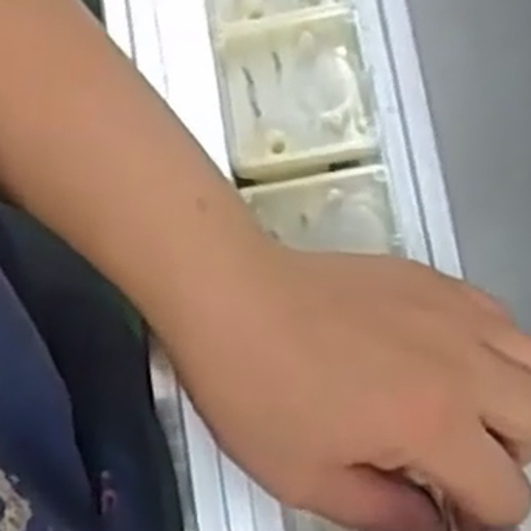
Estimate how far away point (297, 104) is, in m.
0.369
